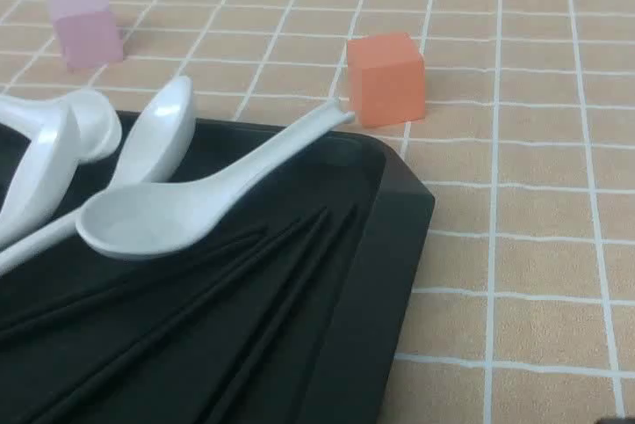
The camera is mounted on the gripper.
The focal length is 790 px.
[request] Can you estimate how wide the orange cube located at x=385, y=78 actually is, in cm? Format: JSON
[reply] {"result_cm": 4}
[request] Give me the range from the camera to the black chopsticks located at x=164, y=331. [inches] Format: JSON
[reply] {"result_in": 13}
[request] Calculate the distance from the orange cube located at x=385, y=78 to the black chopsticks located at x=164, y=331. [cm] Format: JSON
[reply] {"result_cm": 19}
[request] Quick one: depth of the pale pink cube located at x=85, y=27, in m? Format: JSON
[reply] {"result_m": 0.53}
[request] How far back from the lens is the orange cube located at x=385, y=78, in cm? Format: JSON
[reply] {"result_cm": 44}
